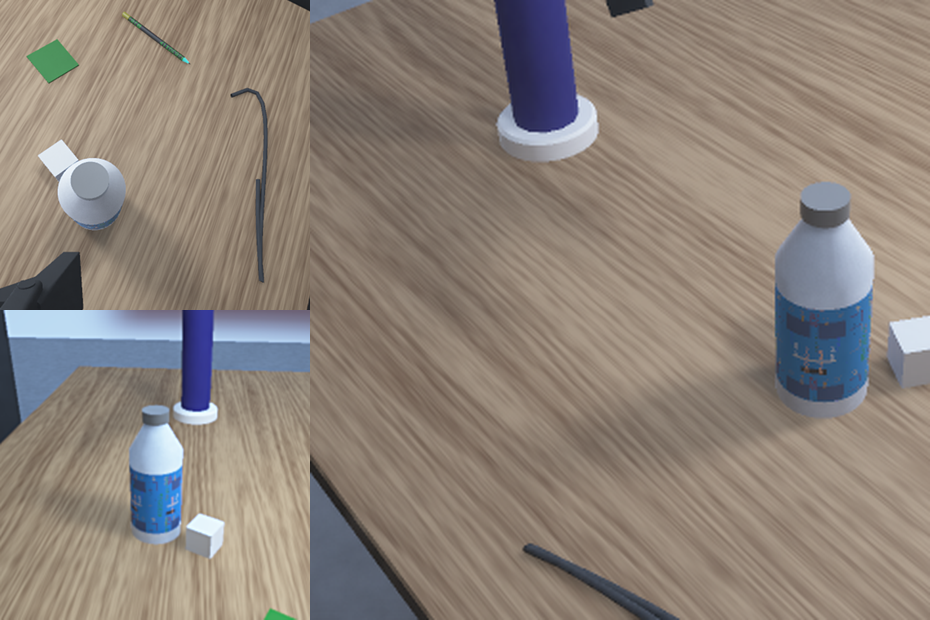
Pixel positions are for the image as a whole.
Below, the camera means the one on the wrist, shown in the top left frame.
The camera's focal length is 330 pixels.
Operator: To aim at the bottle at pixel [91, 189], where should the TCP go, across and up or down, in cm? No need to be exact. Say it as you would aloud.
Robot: left eight centimetres, up zero centimetres
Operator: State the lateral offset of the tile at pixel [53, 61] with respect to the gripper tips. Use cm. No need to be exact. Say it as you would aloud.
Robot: left nineteen centimetres
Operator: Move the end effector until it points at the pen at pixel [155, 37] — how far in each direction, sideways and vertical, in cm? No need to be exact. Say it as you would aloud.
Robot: left six centimetres, up seventeen centimetres
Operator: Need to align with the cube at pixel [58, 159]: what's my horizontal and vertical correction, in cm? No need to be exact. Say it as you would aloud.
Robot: left sixteen centimetres, up one centimetre
